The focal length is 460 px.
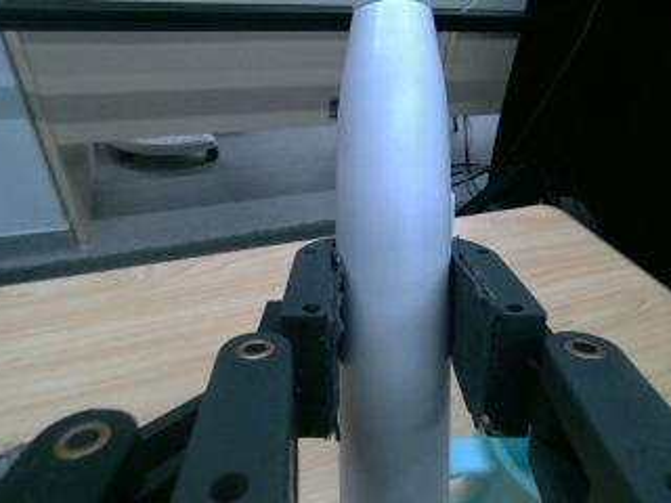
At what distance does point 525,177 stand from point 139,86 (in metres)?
1.130

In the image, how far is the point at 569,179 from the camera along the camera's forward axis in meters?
1.396

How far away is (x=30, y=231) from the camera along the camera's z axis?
132.1 cm

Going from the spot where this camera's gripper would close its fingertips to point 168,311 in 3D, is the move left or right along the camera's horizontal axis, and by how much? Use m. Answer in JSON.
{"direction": "left", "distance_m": 0.151}

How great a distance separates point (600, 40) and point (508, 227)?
93.1cm

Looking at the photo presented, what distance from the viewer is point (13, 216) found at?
1281 mm

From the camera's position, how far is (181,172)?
5.811 feet

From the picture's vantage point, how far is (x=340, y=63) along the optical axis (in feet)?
4.403

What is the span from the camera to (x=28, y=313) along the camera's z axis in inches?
14.72

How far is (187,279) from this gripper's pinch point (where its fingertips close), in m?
0.337

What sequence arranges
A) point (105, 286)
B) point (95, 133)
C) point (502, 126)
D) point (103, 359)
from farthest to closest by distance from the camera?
point (502, 126)
point (95, 133)
point (105, 286)
point (103, 359)

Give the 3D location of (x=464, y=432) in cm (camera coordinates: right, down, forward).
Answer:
(8.6, 12.0, 29.9)

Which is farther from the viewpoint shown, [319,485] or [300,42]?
[300,42]

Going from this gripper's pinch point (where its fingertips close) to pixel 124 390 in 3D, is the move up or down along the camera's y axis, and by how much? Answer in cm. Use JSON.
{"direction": "down", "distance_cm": 9.0}

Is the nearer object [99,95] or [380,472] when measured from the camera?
[380,472]

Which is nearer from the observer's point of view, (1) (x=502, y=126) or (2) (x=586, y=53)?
(2) (x=586, y=53)

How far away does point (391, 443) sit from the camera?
0.090 metres

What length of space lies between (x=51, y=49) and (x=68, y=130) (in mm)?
204

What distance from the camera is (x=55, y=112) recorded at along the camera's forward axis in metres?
1.171

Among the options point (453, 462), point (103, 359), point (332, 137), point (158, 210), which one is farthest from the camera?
point (332, 137)

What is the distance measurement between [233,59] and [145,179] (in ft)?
2.275

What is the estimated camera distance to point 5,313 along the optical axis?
0.372 meters

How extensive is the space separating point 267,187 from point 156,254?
0.519m

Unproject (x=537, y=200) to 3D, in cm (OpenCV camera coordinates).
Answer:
(64.9, -16.4, 144.1)

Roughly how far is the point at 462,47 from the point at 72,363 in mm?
1380

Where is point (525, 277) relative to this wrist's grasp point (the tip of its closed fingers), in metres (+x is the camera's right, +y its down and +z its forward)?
(0.178, 0.019, 0.336)

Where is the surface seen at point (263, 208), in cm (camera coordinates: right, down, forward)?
(-25.2, -15.0, 160.1)
